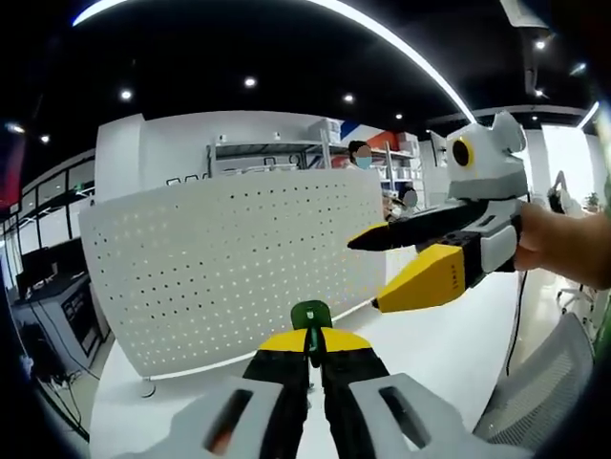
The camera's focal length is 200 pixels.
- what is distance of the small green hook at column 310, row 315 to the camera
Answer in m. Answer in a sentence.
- The z-distance from the camera to the small green hook at column 310, row 315 is 0.118 m.
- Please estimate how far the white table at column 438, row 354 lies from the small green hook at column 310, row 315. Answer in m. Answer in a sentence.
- distance from the white table at column 438, row 354 to the small green hook at column 310, row 315 is roughly 0.355 m
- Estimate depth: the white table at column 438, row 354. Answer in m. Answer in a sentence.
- Relative to the camera, the white table at column 438, row 354 sits at a depth of 0.286 m.
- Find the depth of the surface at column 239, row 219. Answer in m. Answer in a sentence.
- The camera depth at the surface at column 239, row 219 is 0.345 m.
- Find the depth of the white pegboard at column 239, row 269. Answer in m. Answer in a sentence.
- From the viewpoint of this photo, the white pegboard at column 239, row 269 is 0.352 m away.
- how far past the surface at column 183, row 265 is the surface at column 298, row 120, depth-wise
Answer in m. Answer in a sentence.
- The surface at column 298, row 120 is more remote from the camera than the surface at column 183, row 265 by 2.741 m.
